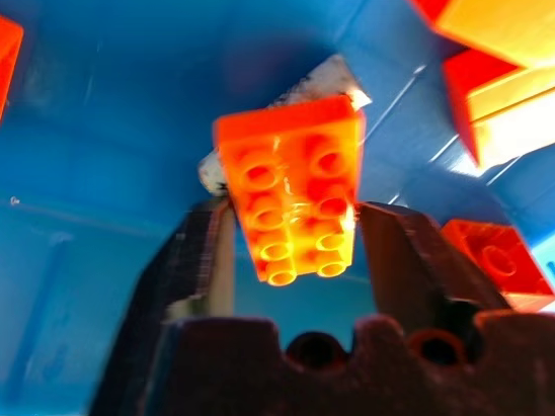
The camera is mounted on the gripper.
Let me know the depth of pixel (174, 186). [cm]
~11.4 cm.

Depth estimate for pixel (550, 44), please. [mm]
~64 mm.

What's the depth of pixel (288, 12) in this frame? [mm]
~86 mm.

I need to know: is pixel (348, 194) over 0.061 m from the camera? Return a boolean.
True

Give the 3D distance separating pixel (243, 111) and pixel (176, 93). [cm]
~1.7 cm.

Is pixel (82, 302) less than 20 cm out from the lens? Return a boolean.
True

